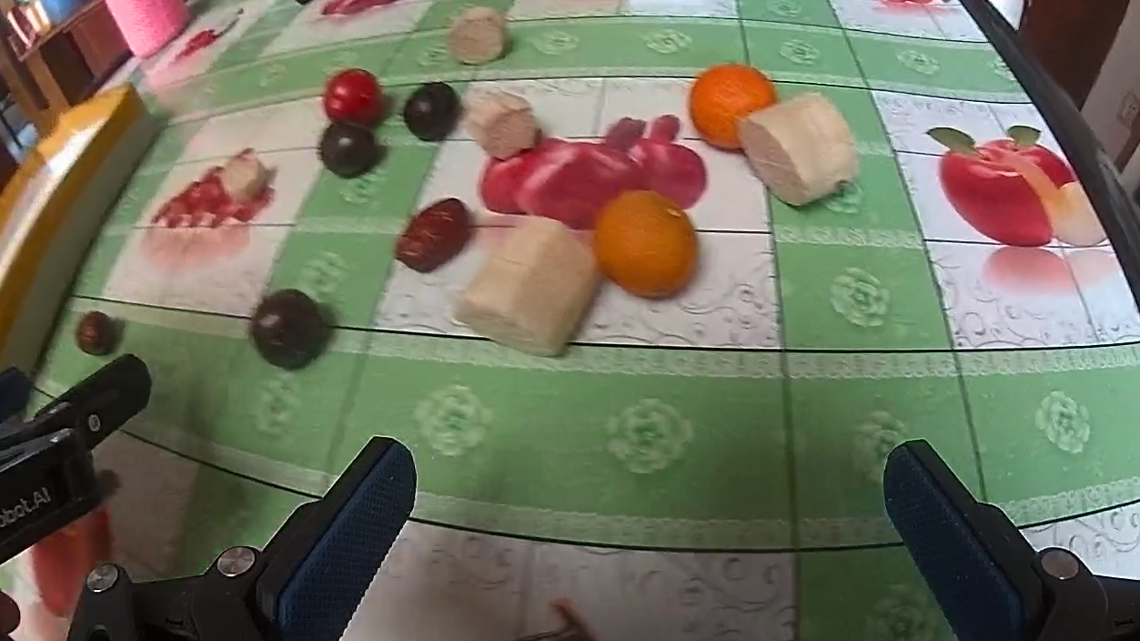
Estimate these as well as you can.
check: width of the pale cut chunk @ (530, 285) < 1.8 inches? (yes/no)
Yes
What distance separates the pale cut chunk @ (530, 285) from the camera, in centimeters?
Roughly 15 centimeters
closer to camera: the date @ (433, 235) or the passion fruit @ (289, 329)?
The passion fruit
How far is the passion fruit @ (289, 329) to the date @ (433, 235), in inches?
Roughly 2 inches
